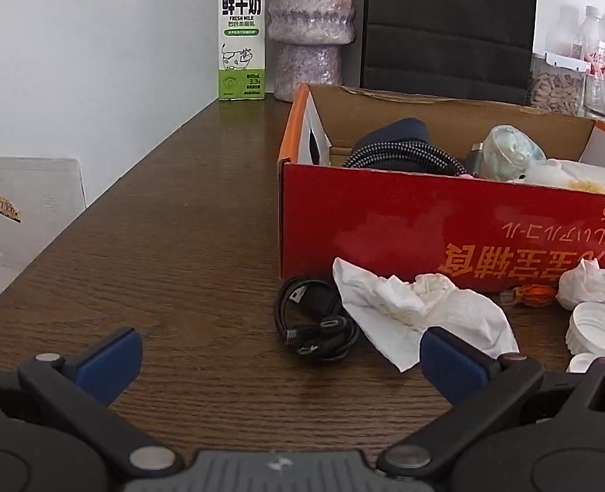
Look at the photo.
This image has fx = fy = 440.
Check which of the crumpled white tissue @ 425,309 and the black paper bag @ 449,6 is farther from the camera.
the black paper bag
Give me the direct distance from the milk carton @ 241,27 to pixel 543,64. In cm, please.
47 cm
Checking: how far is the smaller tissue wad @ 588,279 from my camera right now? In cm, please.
20 cm
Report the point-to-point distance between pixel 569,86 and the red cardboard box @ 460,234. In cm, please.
54 cm
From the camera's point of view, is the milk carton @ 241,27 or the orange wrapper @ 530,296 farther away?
the milk carton
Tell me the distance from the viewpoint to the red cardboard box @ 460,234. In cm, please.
22 cm
